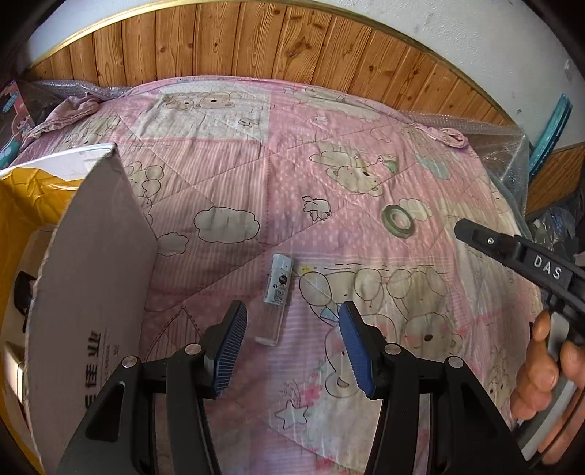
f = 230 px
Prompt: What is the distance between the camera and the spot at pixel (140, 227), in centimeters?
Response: 14.7

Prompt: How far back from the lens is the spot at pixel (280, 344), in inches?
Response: 6.9

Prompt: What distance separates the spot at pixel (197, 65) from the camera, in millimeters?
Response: 343

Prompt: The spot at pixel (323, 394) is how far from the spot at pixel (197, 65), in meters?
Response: 0.610

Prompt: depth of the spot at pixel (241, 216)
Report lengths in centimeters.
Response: 23.0

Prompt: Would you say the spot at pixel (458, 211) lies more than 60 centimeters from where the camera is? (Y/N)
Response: N

